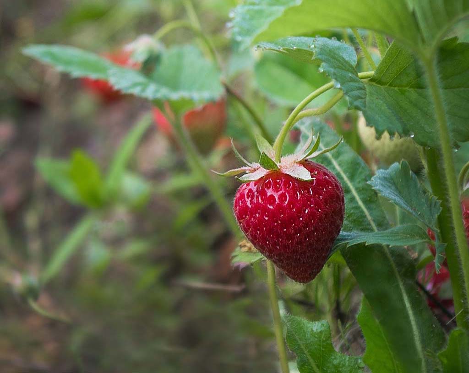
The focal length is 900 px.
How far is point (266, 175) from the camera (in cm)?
21.3
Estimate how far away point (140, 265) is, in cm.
43.0
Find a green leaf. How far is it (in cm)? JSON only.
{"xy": [172, 78], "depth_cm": 32.1}
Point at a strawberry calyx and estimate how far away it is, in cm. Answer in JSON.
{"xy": [281, 165], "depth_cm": 21.4}
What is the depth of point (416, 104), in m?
0.214
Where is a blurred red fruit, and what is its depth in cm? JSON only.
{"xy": [198, 124], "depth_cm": 37.0}
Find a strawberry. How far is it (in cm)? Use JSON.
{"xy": [291, 209], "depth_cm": 20.9}
